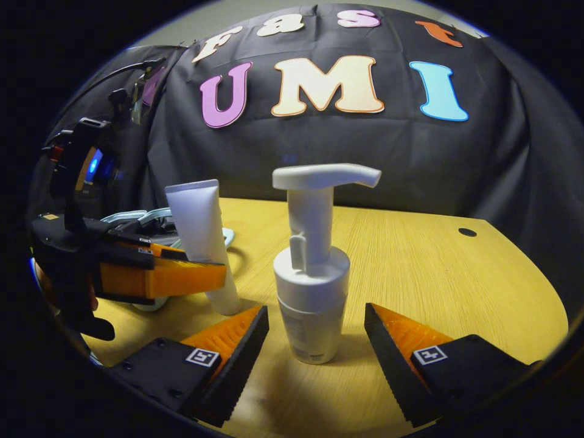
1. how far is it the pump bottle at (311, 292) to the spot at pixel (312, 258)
0.8 inches
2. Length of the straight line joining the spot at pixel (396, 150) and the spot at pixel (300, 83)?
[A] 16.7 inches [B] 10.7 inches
A
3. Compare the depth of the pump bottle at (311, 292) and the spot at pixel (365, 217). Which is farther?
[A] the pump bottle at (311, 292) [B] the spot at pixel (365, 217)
B
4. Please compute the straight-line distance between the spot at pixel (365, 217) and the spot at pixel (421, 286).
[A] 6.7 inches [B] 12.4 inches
B
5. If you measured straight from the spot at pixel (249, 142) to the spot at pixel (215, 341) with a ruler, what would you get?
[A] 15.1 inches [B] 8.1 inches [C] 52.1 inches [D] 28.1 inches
D
